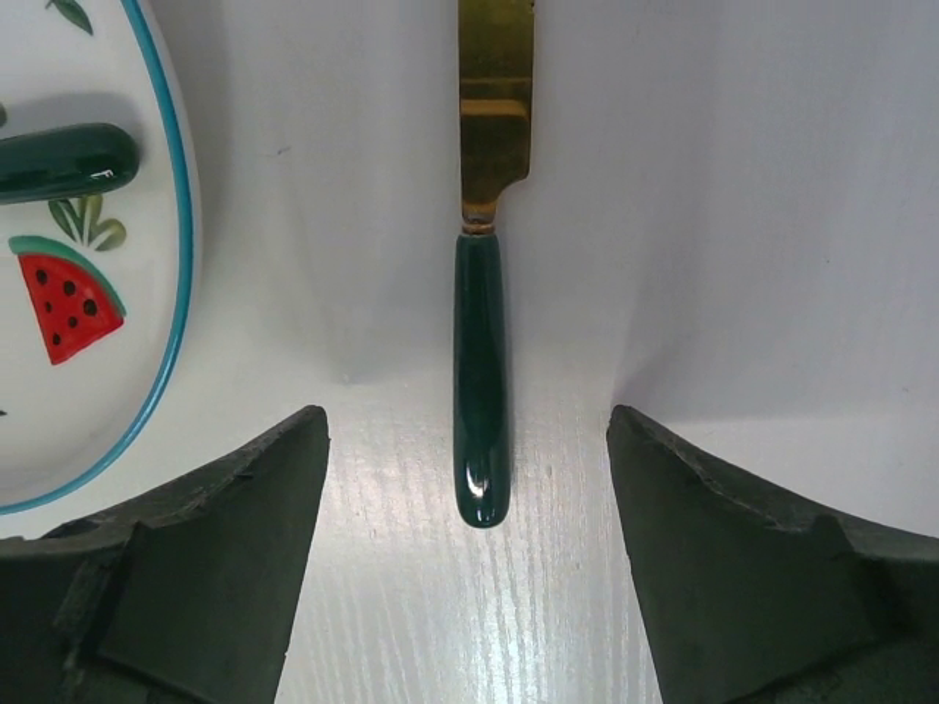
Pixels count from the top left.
1. How far sideways must you move the gripper to be aligned with the gold-bladed knife @ column 496, row 28? (Unit: inches)
Right: 0.3 inches.
2. What's the remaining forward stroke to the plate @ column 99, row 270? (Unit: inches)
1.2 inches.
3. The plate @ column 99, row 270 is to the right of the end effector, true?
No.
4. How much more must the gripper move forward for its fingers to be level with the gold-bladed knife @ column 496, row 28? (Unit: inches)
1.9 inches.
